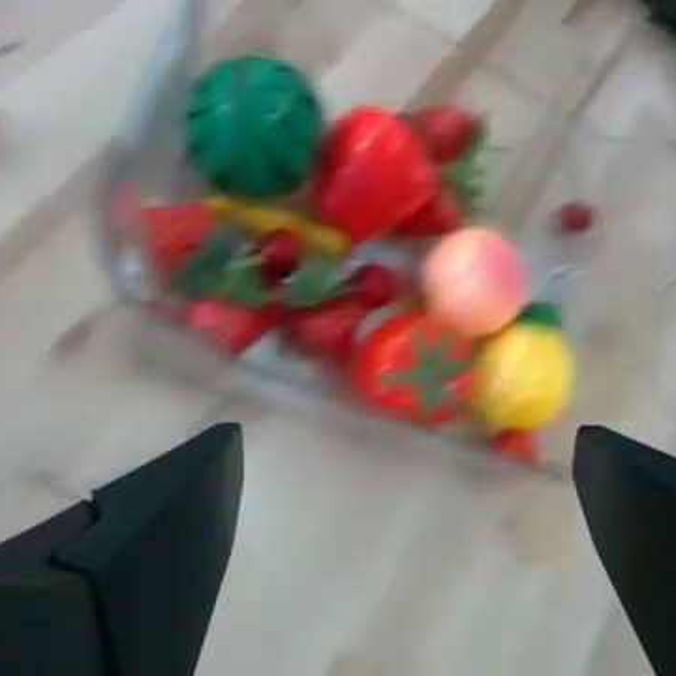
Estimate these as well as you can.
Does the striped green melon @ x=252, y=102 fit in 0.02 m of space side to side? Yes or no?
No
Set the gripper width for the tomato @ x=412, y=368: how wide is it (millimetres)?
Around 53 mm across.
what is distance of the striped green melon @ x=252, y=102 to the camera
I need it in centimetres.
Estimated at 23.9 cm.
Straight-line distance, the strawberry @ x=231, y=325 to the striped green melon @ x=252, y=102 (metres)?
0.089 m or so.
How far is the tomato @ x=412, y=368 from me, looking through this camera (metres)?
About 0.256 m.
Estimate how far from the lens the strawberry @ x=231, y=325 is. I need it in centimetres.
Around 24.8 cm.
